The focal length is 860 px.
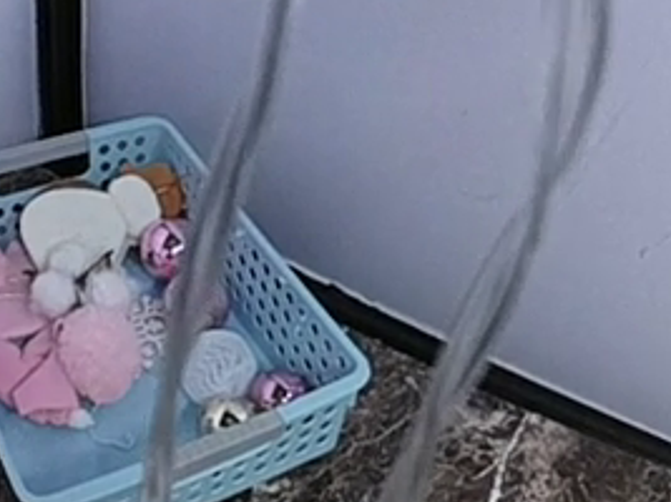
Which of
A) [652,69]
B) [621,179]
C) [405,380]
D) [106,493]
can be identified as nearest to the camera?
[106,493]

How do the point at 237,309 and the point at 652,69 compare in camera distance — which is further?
the point at 237,309

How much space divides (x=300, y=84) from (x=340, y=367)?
239 millimetres

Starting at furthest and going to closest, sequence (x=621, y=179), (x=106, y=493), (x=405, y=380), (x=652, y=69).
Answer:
1. (x=405, y=380)
2. (x=621, y=179)
3. (x=652, y=69)
4. (x=106, y=493)

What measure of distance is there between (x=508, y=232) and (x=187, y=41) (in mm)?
299

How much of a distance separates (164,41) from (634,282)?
0.416m

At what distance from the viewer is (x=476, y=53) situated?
55.1 cm

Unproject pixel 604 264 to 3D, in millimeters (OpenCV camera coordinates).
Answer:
(188, 11, 586)

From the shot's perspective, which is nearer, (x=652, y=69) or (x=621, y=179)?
(x=652, y=69)

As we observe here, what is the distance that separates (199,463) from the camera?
0.435m

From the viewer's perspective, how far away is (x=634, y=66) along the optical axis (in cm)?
49.7

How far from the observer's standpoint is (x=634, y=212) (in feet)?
1.809

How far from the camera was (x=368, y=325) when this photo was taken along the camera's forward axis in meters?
0.675

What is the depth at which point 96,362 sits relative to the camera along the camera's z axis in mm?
522

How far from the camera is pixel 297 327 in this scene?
21.11 inches

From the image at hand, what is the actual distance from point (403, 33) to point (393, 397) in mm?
247

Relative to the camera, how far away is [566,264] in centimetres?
60.3

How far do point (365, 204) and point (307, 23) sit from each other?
0.487 feet

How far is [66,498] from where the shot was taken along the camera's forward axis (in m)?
0.398

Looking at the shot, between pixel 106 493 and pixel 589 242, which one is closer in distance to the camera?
pixel 106 493

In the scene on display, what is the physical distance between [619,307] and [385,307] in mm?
200

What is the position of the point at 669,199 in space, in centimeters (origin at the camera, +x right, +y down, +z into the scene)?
(21.8, -3.2, 53.3)

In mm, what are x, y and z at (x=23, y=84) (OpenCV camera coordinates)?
(-284, -146, 738)
